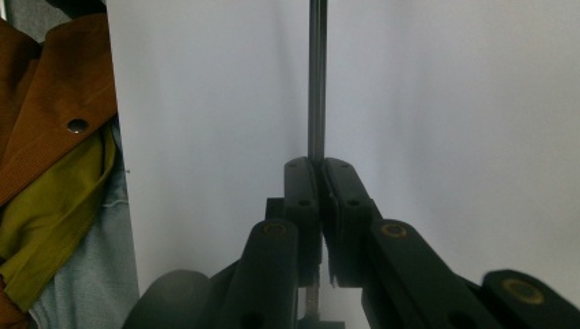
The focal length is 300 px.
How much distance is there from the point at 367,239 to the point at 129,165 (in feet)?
0.540

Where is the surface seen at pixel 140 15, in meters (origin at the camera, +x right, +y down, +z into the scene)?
(-0.095, -0.095, 0.188)

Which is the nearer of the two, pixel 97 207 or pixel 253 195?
pixel 253 195

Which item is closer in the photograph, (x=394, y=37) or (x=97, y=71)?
(x=394, y=37)

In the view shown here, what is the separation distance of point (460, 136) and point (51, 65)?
0.349 metres

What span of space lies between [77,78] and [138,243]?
194 mm

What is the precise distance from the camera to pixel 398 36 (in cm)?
16.7

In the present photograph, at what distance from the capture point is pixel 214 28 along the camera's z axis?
7.15 inches

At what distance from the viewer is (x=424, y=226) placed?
0.162 meters

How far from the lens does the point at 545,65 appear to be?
156mm

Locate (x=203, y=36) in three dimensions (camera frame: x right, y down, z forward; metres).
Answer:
(-0.053, -0.079, 0.182)

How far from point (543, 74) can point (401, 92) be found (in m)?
0.073

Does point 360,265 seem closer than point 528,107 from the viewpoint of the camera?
Yes

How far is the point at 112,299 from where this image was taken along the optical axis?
0.241m

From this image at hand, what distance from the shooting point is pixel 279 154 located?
0.174 metres

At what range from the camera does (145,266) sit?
18.2 centimetres

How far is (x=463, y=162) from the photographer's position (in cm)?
16.1
